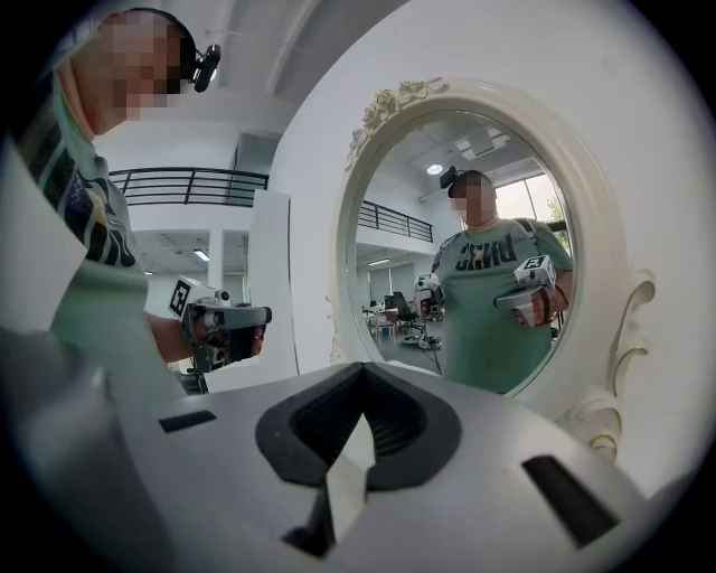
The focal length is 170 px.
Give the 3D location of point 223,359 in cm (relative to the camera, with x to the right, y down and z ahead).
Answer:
(-22.9, 12.7, 22.3)

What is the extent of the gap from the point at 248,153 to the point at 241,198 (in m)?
1.56

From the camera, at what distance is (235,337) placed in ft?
0.78

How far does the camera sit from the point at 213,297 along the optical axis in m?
0.25

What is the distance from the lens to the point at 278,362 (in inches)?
40.29

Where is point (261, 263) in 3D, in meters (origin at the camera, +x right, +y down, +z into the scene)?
(-0.647, -0.133, 1.011)

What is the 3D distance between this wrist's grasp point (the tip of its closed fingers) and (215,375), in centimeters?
121.5

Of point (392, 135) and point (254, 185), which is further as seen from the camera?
point (254, 185)

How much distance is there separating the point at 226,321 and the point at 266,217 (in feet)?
3.57

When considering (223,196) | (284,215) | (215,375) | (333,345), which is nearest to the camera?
(333,345)

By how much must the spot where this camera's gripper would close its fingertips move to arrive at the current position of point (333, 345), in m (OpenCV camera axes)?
(-0.074, 0.137, 0.396)

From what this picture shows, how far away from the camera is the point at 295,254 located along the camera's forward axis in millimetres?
1005

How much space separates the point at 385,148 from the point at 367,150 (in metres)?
0.04

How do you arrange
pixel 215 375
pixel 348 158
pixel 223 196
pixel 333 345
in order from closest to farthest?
pixel 348 158, pixel 333 345, pixel 215 375, pixel 223 196

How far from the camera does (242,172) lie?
9.933ft

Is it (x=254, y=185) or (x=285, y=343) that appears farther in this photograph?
(x=254, y=185)

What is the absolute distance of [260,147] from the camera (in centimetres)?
336.5

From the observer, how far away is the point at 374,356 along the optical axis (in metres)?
0.41

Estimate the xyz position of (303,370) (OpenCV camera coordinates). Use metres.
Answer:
(-0.377, 0.582, 1.026)

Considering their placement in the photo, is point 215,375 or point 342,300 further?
point 215,375

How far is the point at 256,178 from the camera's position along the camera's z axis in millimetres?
3207

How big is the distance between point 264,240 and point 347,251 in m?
0.85

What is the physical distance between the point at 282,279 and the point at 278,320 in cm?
28.1

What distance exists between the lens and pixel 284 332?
3.516 ft

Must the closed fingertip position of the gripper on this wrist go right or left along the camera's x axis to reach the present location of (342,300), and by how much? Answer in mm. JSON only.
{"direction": "left", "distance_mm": 40}

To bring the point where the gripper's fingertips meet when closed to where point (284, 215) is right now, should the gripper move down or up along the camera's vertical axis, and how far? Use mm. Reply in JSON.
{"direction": "up", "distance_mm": 555}

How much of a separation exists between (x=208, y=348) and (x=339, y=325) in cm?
31.7
